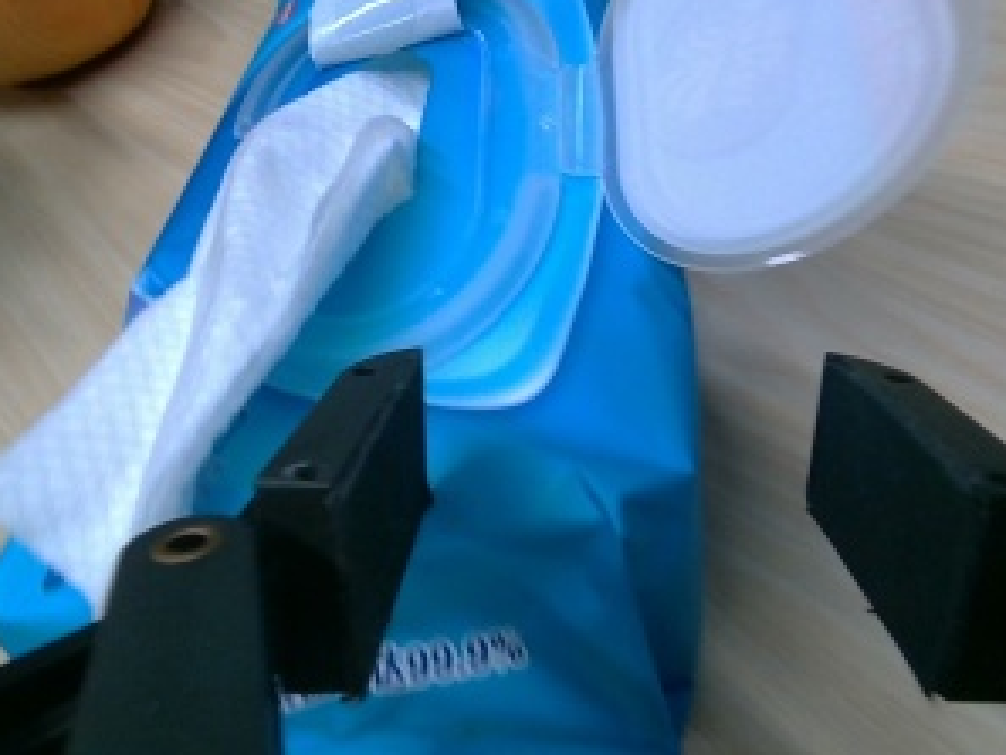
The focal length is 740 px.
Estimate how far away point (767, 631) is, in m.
0.143
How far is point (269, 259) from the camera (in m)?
0.136
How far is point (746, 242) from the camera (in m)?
0.108
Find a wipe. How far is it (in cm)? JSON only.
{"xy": [86, 482], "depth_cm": 12.1}
